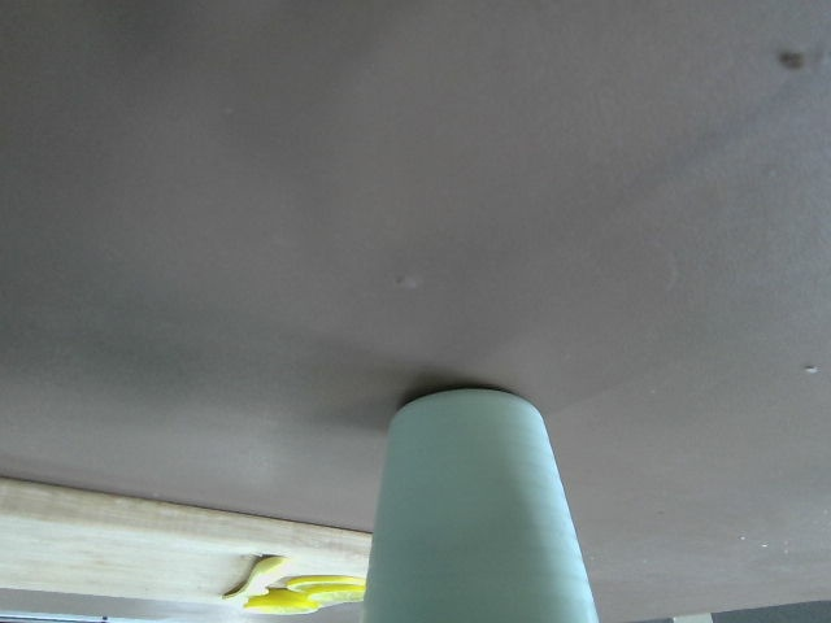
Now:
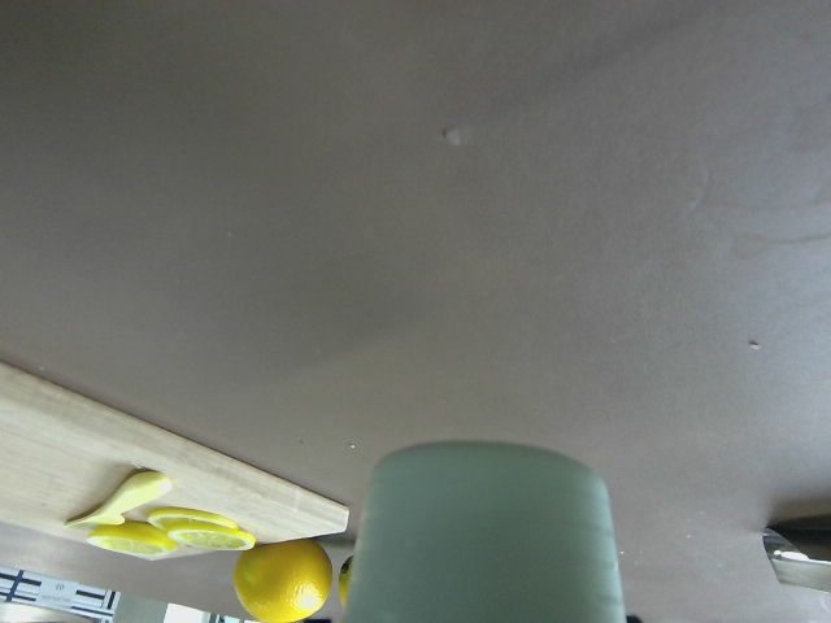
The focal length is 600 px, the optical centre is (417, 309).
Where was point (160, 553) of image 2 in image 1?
[309, 610]
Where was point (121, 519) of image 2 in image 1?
[266, 591]
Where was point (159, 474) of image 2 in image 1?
[280, 557]
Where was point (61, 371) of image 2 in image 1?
[171, 494]
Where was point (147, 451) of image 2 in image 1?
[262, 542]
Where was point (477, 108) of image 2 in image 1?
[417, 258]
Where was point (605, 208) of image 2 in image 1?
[583, 299]
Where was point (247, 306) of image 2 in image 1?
[296, 428]
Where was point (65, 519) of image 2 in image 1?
[222, 595]
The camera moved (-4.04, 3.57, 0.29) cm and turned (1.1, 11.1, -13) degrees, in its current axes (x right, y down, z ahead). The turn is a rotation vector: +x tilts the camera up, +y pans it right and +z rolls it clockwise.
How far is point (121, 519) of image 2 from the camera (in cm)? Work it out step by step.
In image 1: (266, 591)
Lens distortion: small
Corrected for the turn = (266, 591) rotated by (-1.1, -11.1, 13) degrees = (64, 570)
Shift in x = 64 - 121 = -57 px
Pixels from centre = 64 - 417 = -353 px
Depth = (focal length × move right - pixels from centre × move ahead) / shift = (600 × (-4.04) - (-353) × 0.29) / (-57) = (-2424 - (-102.37)) / (-57) = -2321.63 / (-57) = 40.7 cm
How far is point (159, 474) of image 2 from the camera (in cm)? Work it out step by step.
In image 1: (280, 557)
Lens distortion: small
Corrected for the turn = (280, 557) rotated by (-1.1, -11.1, 13) degrees = (89, 536)
Shift in x = 89 - 159 = -70 px
Pixels from centre = 89 - 417 = -328 px
Depth = (focal length × move right - pixels from centre × move ahead) / shift = (600 × (-4.04) - (-328) × 0.29) / (-70) = (-2424 - (-95.12)) / (-70) = -2328.88 / (-70) = 33.3 cm
